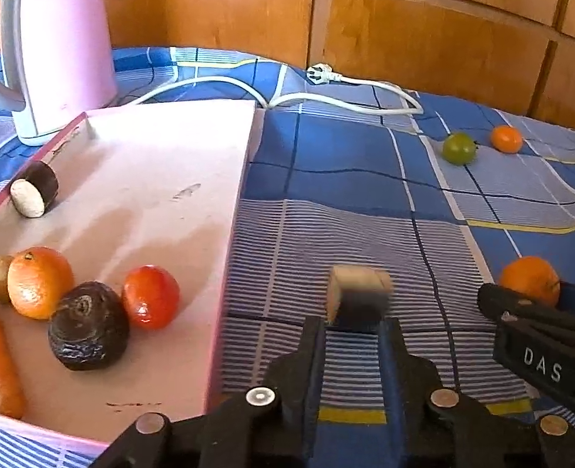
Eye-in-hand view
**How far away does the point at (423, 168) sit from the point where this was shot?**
approximately 12.3 inches

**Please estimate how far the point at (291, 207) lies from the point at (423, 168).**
approximately 5.6 inches

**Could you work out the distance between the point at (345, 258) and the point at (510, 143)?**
approximately 11.3 inches

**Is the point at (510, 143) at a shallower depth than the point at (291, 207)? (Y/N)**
N

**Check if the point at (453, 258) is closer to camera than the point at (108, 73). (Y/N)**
Y

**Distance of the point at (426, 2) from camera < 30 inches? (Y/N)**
Y

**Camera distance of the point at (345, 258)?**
approximately 8.4 inches

